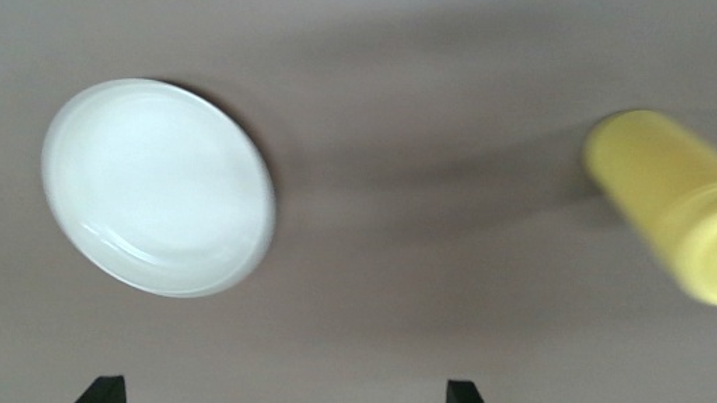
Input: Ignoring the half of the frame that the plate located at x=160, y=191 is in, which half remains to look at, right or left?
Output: right
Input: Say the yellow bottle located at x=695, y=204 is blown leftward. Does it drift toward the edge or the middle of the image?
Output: the middle
